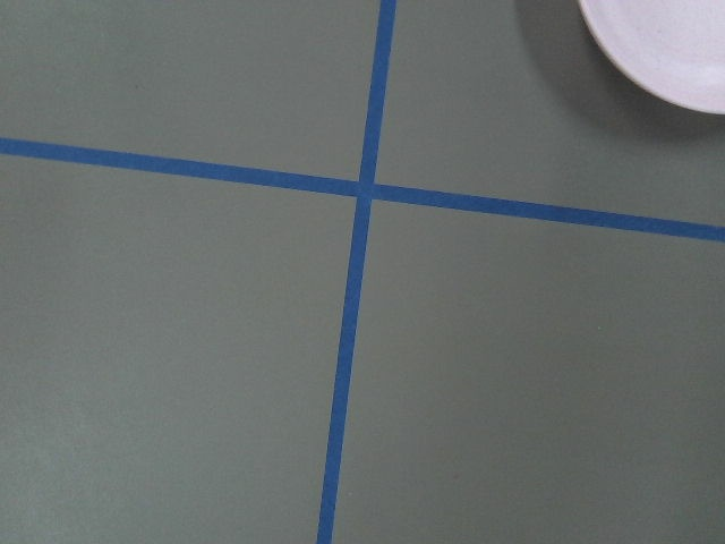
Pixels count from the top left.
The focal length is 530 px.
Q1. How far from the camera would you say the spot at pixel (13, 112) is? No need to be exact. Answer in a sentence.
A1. Judging by eye, the spot at pixel (13, 112) is 33 centimeters from the camera.

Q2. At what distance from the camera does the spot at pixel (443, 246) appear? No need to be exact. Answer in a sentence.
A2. The camera depth at the spot at pixel (443, 246) is 35 centimeters.

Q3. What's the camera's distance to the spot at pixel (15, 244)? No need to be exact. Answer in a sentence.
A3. In this image, the depth of the spot at pixel (15, 244) is roughly 34 centimeters.

